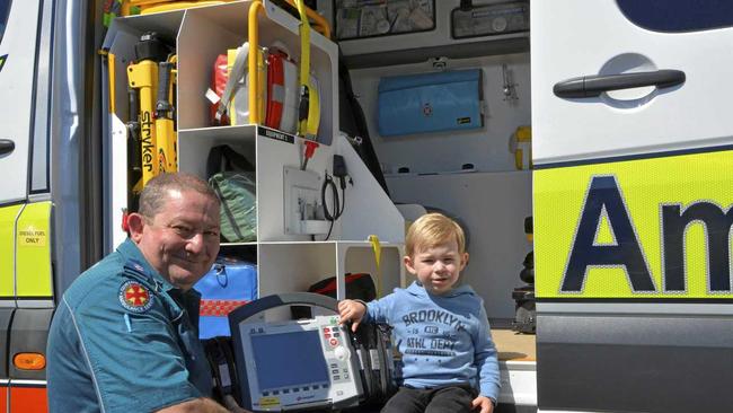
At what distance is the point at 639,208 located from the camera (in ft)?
5.79

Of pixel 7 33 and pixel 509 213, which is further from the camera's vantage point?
pixel 509 213

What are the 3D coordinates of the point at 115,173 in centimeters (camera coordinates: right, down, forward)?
(-93, -12, 280)

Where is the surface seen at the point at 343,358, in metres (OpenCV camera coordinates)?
(-0.07, 0.47, 2.33)

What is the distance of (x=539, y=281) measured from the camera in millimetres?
1862

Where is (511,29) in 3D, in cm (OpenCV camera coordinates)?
(73, -89, 382)

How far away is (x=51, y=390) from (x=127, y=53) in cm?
161

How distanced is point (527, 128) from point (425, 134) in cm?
54

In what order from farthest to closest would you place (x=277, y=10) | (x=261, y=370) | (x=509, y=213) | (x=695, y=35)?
(x=509, y=213) > (x=277, y=10) > (x=261, y=370) > (x=695, y=35)

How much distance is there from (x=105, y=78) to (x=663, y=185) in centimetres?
200

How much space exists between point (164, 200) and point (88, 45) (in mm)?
1175

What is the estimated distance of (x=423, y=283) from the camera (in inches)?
97.3

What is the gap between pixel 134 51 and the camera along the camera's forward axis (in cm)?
299

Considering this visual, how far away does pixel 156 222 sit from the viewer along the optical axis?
1.82 metres

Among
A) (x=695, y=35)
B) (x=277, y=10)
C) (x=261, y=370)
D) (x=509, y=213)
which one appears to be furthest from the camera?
(x=509, y=213)

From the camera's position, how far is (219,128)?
288 centimetres

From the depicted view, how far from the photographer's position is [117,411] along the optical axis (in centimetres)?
155

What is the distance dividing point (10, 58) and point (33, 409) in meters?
1.15

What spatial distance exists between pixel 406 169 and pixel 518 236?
0.72 metres

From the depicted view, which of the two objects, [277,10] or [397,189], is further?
[397,189]

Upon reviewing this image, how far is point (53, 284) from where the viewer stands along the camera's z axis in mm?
2461

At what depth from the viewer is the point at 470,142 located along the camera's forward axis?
4.02m

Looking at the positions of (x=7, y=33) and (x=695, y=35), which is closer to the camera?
(x=695, y=35)
